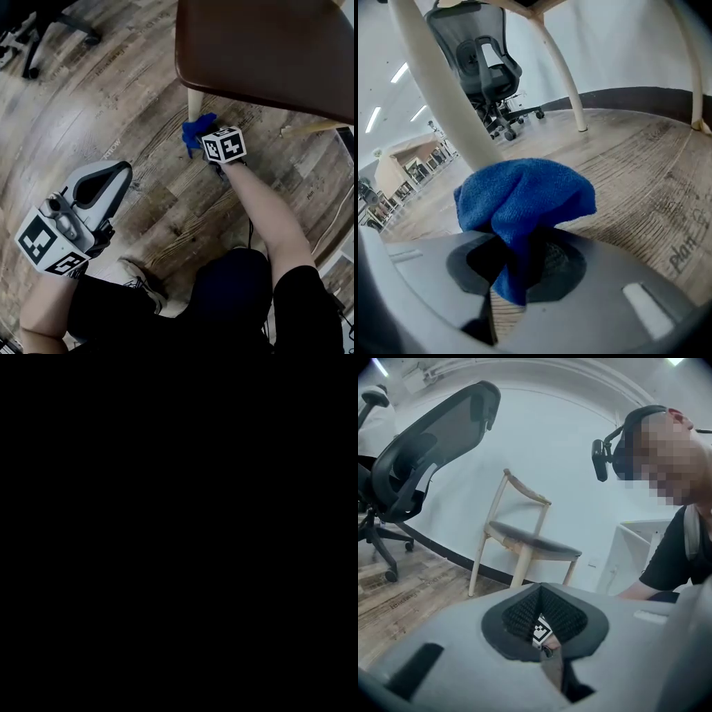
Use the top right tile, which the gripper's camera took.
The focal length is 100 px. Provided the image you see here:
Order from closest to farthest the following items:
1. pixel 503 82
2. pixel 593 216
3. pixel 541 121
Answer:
pixel 593 216
pixel 503 82
pixel 541 121

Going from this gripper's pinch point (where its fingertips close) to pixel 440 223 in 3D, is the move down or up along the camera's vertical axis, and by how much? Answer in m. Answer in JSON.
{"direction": "down", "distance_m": 0.079}

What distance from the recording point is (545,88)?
2.504 ft

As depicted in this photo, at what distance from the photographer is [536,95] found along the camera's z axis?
40.34 inches

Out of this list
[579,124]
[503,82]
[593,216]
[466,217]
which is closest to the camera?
[466,217]

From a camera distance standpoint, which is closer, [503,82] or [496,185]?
[496,185]

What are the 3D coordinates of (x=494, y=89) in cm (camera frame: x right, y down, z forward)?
(-21.7, -49.7, 45.2)

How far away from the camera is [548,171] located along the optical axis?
8.4cm

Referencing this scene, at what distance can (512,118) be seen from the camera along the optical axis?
76.3 cm

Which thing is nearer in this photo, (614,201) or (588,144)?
(614,201)

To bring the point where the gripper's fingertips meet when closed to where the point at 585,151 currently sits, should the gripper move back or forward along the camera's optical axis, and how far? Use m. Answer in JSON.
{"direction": "forward", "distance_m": 0.107}

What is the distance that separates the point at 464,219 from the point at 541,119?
835 mm

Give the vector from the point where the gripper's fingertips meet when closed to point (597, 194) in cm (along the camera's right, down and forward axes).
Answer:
(10.6, -2.7, 2.5)

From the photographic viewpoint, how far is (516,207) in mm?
73

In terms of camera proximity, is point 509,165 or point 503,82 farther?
point 503,82

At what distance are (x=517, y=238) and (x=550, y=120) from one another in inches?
26.14

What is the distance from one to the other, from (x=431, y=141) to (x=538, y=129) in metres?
2.20

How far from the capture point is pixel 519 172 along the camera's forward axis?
0.08 m

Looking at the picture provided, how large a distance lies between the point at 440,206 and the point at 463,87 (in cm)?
62.9

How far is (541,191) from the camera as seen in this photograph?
7.8 centimetres

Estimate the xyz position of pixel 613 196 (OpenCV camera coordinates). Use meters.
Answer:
(0.099, 0.025, 0.118)

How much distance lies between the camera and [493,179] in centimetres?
8.5

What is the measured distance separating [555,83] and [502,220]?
91.9cm

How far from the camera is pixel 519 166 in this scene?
83 mm

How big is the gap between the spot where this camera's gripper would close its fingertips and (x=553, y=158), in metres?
0.18

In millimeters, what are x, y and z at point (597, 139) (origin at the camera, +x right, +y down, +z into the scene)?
(154, -89, 231)
